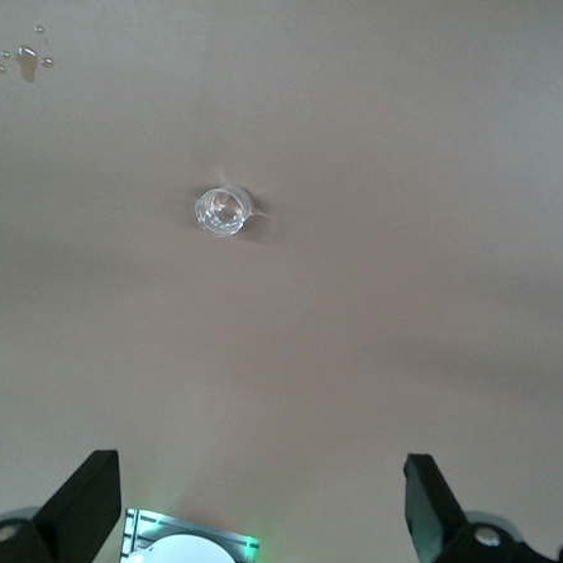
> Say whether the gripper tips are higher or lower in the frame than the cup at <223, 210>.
Lower
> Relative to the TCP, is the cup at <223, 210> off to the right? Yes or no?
No
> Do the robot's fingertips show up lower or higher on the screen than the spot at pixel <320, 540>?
Higher
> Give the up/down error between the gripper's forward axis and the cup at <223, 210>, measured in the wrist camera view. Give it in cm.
Up 9.8 cm
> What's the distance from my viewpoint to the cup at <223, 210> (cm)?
54.8 cm
